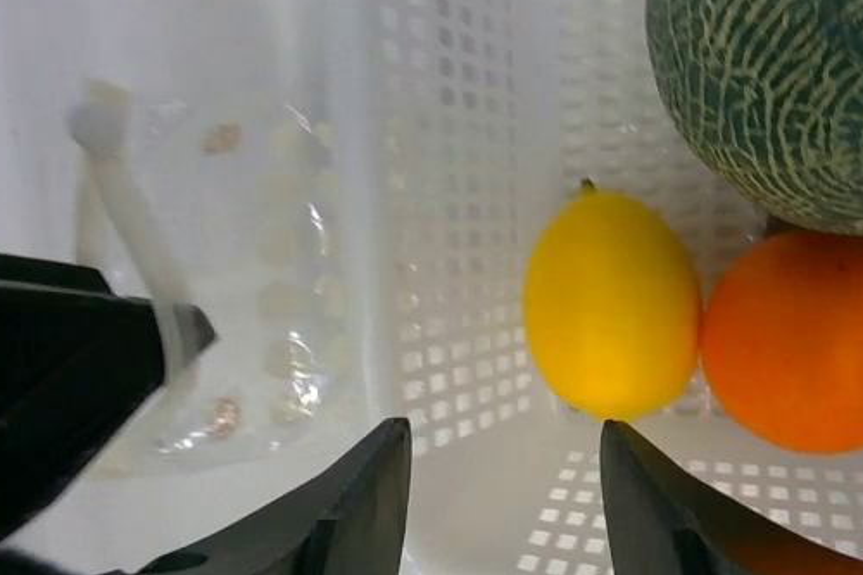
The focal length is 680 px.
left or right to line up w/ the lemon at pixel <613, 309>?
right

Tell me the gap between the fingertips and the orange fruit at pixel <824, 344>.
about 11.0 centimetres

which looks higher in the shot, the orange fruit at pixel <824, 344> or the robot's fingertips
the orange fruit at pixel <824, 344>

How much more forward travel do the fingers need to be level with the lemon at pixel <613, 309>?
about 7.7 centimetres

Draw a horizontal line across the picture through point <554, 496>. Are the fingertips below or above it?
above

